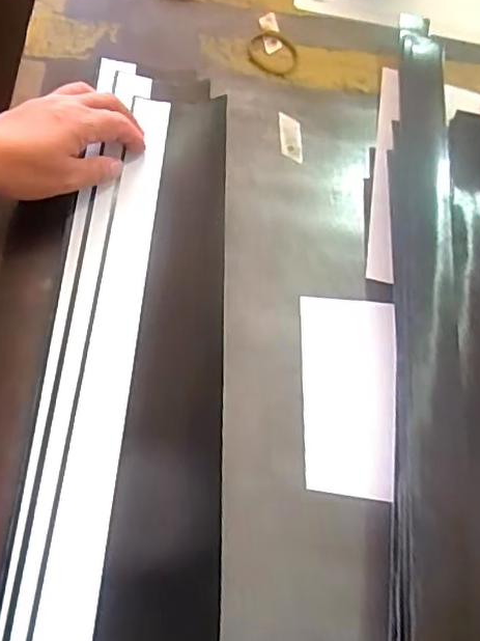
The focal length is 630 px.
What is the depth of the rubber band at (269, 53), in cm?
60.8
